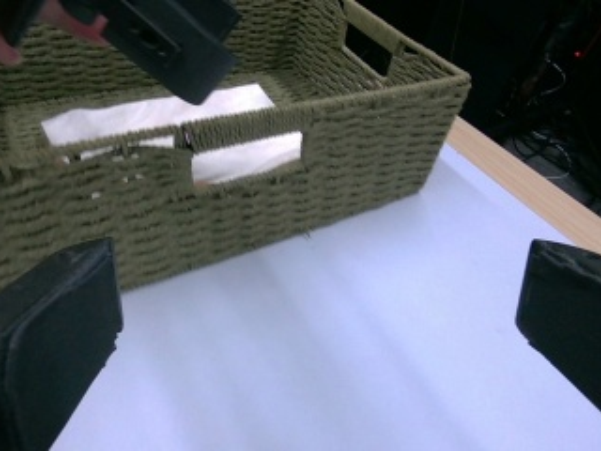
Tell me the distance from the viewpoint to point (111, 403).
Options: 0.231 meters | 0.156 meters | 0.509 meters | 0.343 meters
0.231 meters
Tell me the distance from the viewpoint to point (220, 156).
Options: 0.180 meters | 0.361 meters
0.361 meters
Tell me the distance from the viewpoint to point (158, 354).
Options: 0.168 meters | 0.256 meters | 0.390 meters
0.256 meters
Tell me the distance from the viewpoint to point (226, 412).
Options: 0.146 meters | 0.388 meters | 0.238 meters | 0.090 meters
0.238 meters
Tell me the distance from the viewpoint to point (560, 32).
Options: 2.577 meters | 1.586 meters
1.586 meters
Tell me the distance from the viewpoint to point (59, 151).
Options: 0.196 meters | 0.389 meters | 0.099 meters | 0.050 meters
0.196 meters
